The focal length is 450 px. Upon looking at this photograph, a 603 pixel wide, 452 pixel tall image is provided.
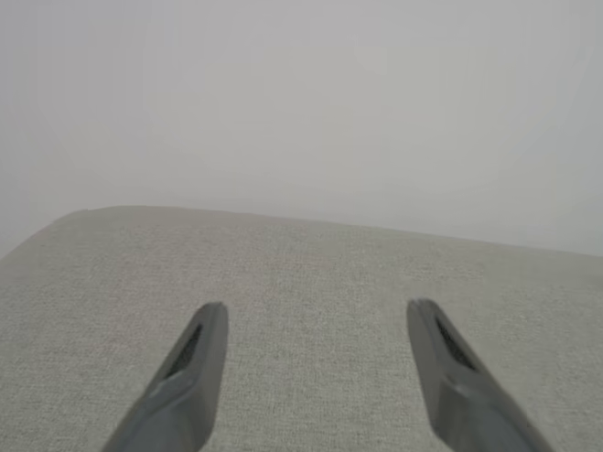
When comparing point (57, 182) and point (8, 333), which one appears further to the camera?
point (57, 182)

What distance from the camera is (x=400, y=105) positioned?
1.941ft

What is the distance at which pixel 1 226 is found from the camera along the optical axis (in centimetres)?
69.7

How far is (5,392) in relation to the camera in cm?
26.0

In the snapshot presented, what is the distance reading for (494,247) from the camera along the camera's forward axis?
44.5 centimetres

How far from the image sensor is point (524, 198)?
0.648m

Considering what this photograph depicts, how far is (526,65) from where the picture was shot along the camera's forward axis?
0.560 meters

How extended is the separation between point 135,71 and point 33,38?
0.408ft

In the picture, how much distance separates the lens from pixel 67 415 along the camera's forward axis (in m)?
0.246

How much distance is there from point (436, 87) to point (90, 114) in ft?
1.486

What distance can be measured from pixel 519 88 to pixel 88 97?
55.5 cm

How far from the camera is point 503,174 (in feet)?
2.071

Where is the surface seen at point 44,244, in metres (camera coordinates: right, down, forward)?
(-0.242, 0.018, 0.434)

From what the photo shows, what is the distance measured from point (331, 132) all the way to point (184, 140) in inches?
7.83

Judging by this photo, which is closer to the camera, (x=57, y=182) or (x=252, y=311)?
(x=252, y=311)

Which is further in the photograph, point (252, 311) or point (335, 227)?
point (335, 227)

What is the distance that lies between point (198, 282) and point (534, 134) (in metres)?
0.496

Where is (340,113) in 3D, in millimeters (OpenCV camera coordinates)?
(53, -148, 599)

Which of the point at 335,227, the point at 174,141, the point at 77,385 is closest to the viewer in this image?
the point at 77,385

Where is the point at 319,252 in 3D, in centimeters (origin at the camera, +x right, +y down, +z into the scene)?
(1.8, 2.5, 42.2)

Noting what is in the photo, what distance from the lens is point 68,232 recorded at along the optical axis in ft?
1.500

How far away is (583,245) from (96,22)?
74.5cm

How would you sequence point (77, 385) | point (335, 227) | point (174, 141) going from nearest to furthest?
point (77, 385)
point (335, 227)
point (174, 141)
